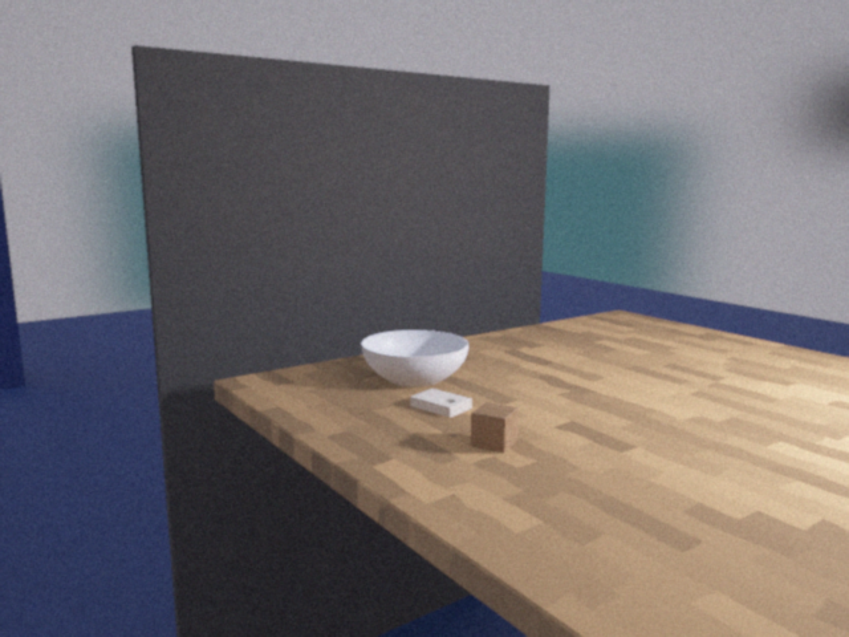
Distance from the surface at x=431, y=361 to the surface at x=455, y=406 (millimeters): 88
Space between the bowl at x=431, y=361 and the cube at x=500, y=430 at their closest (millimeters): 150
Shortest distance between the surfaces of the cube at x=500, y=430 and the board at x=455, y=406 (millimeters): 67
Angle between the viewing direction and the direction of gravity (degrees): 78
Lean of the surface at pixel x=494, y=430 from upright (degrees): 0
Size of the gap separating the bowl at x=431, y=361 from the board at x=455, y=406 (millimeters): 23
